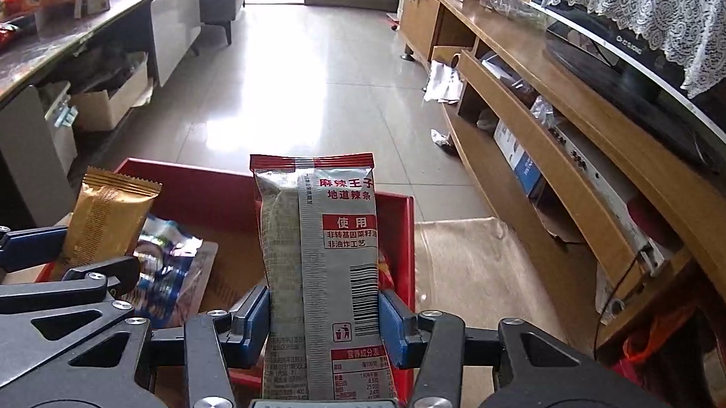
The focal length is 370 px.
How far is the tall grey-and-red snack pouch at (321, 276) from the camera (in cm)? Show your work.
True span ≈ 4.2 cm
Edge pixels: (267, 280), (377, 273)
Span in the image = √((377 - 267)² + (280 - 273)²) = 110 px
Depth = focal length · true span / span in the image = 370 · 4.2 / 110 = 14.1 cm
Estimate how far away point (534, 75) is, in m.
0.508
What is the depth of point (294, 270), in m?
0.139
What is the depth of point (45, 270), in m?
0.225
